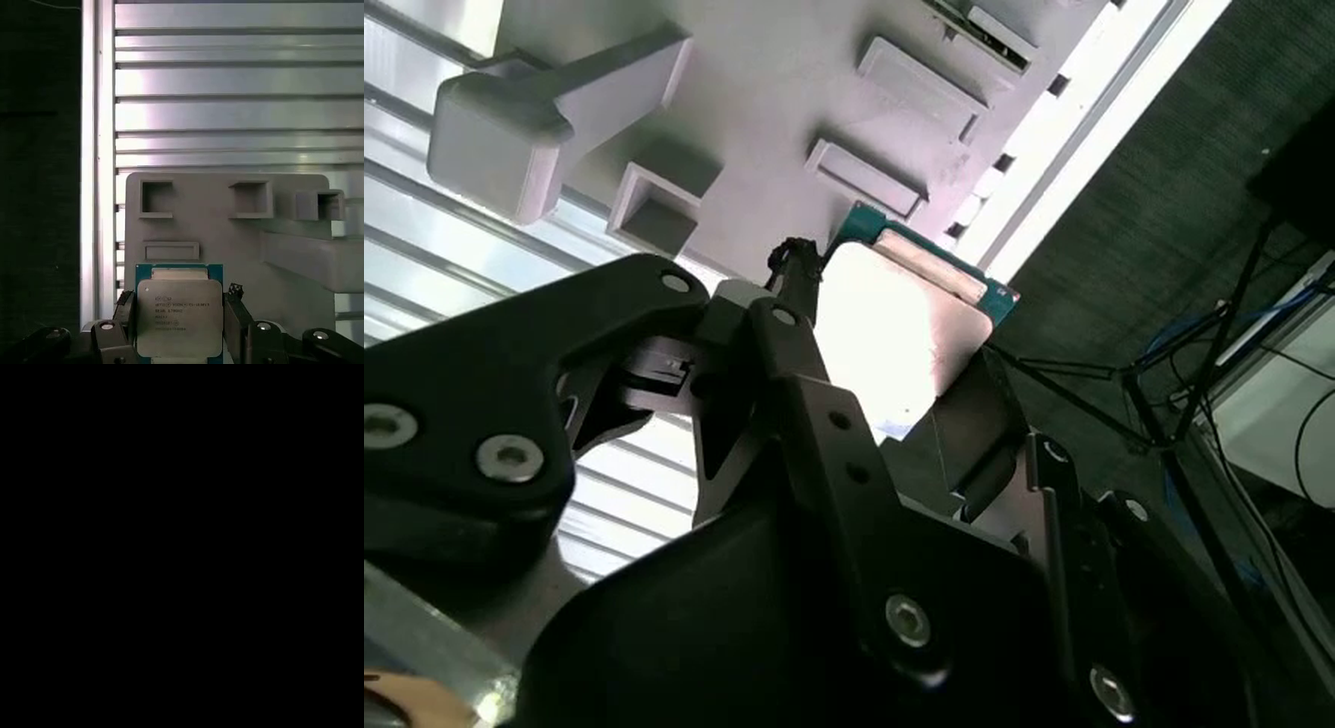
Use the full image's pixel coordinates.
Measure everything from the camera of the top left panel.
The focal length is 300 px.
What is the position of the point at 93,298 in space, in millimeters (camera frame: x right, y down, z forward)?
(-92, 121, 303)

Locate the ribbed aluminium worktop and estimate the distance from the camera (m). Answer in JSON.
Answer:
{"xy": [259, 75], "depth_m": 0.345}

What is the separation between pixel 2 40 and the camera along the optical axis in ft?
3.810

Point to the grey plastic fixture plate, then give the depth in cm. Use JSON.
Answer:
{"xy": [223, 219], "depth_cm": 31.7}

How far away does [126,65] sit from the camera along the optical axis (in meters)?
0.337

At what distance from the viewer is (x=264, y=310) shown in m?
0.311

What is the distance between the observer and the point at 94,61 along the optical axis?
331 millimetres

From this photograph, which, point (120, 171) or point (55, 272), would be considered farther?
point (55, 272)

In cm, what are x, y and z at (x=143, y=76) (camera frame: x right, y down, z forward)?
(-4.4, -11.8, 33.5)

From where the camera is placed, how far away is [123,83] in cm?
33.3

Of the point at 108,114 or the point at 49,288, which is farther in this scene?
the point at 49,288

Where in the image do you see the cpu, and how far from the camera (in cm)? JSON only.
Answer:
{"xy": [181, 318], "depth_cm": 14.7}

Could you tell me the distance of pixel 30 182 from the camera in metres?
1.110

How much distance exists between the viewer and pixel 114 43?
0.336 metres

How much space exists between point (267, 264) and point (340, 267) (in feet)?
0.460

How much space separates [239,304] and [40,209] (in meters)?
1.116

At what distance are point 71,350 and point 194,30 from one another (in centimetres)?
34.1

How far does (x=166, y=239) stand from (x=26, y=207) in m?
0.978

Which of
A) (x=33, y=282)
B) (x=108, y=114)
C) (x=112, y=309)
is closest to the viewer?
(x=112, y=309)

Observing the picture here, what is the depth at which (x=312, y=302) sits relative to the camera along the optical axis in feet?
1.038
